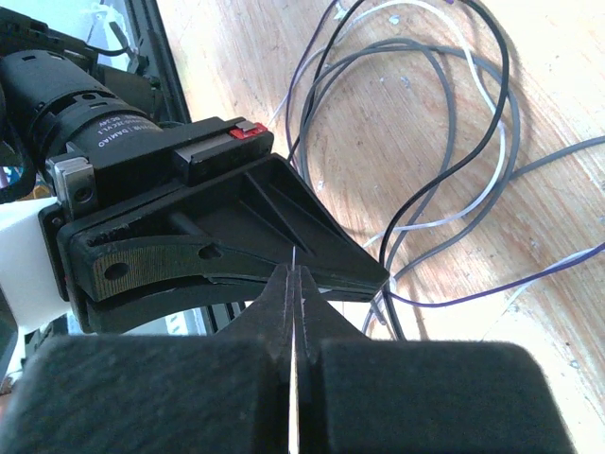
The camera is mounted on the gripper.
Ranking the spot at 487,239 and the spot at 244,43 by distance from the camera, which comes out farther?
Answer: spot at 244,43
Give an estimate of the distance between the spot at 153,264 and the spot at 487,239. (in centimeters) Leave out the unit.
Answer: 14.6
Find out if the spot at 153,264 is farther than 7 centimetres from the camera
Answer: yes
